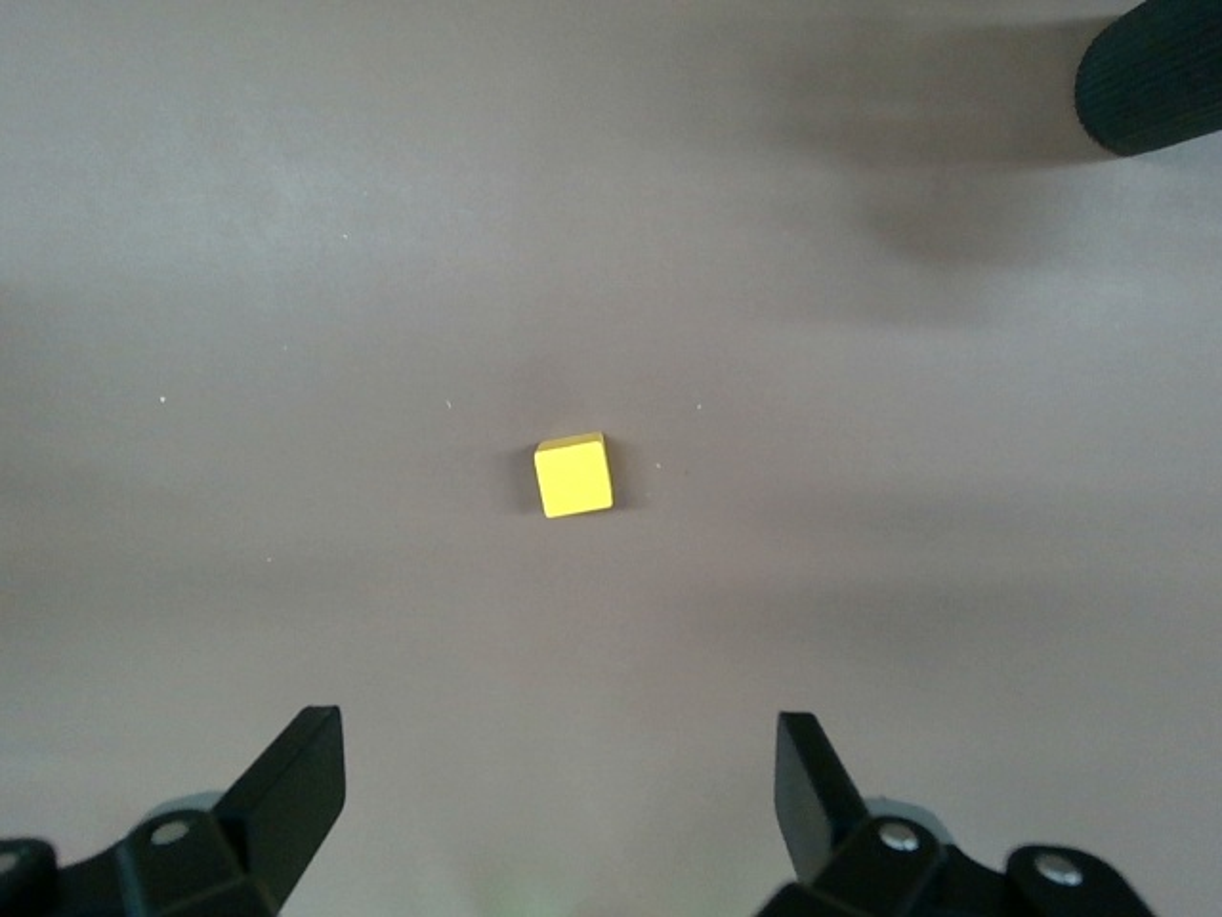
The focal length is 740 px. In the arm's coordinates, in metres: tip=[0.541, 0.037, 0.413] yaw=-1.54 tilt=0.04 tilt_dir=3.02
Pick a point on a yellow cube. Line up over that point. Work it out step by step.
Yellow cube: pixel (573, 472)
Where the gripper would land: (598, 463)
Gap right in the image ~ -0.018 m
Gap up in the image ~ -0.006 m
Image right, in the arm's axes = (cos(yaw), sin(yaw)) = (cos(-1.54), sin(-1.54)) = (0.031, -1.000)
Image up, in the arm's axes = (-sin(yaw), cos(yaw)) = (1.000, 0.031)
Move = gap right * image right + gap up * image up = -0.018 * (0.031, -1.000) + (-0.006) * (1.000, 0.031) = (-0.007, 0.018) m
Target = tip + move = (0.541, 0.037) + (-0.007, 0.018) = (0.534, 0.055) m
Length of the move = sqrt((-0.007)**2 + 0.018**2) = 0.019 m
Lined up to begin with (within 0.02 m)? 0.019 < 0.02, so yes
